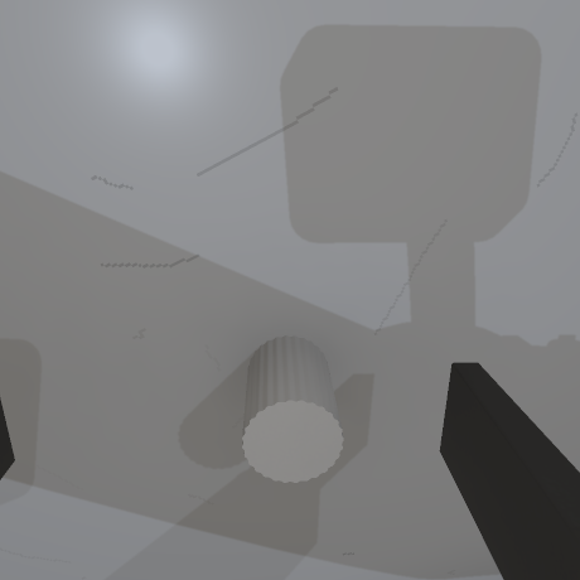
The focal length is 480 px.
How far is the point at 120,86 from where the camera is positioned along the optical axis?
0.105 m

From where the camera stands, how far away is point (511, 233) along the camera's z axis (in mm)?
120

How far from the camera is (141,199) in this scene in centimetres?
11.4

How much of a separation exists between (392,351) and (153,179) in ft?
0.252

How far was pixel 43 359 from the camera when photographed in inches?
5.05

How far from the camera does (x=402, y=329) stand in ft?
0.424

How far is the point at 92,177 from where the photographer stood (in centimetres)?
11.1

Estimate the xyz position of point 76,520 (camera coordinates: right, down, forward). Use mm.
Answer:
(-67, 72, 149)

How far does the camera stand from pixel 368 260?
12.2 cm

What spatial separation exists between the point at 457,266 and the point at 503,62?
4.8 centimetres

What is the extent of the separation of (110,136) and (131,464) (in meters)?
0.093

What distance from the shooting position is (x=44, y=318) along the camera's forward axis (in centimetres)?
12.4

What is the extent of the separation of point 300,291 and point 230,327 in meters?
0.021

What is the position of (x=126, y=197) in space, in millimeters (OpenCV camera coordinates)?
(-39, -22, 113)

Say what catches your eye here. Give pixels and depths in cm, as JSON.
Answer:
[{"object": "cap", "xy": [290, 411], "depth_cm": 10.2}]
